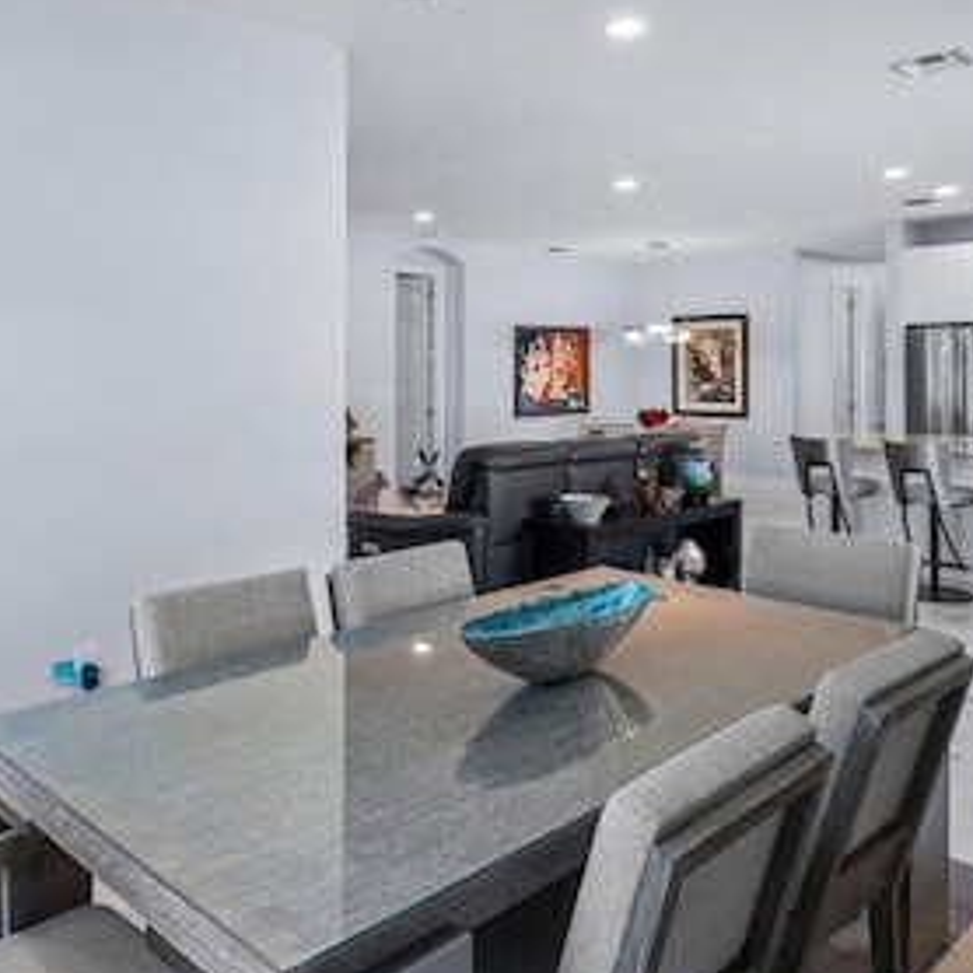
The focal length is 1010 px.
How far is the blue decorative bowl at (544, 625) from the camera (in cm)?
190.4
